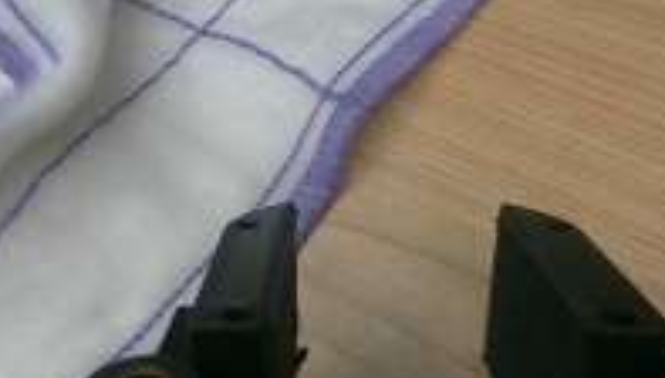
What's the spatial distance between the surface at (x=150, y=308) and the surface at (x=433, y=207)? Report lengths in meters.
Approx. 0.053 m
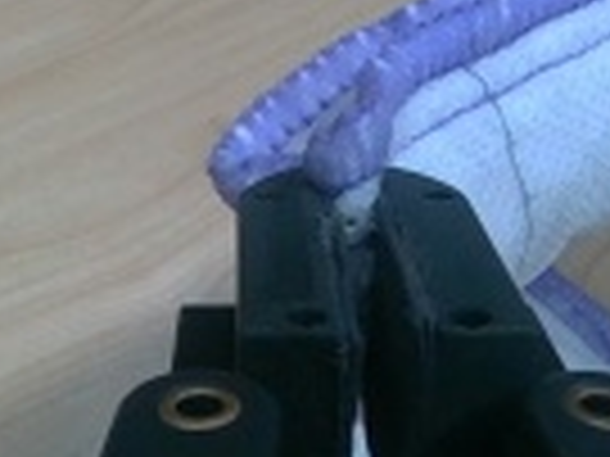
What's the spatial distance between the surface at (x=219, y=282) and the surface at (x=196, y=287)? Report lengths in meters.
Approx. 0.006 m
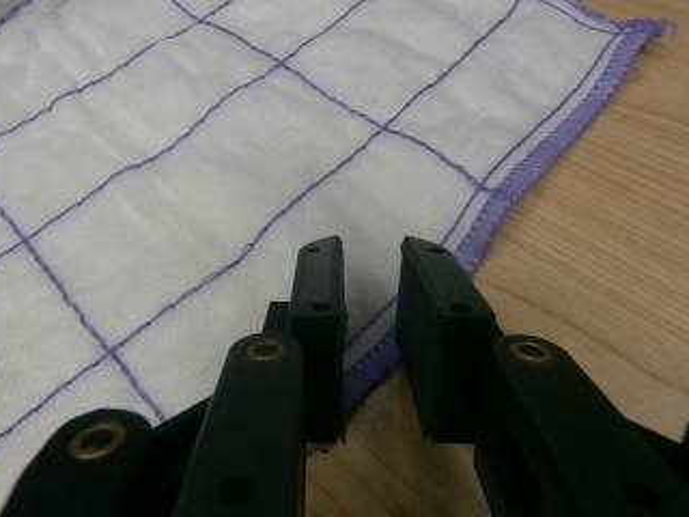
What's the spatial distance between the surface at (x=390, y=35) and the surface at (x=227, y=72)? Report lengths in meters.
Approx. 0.060 m
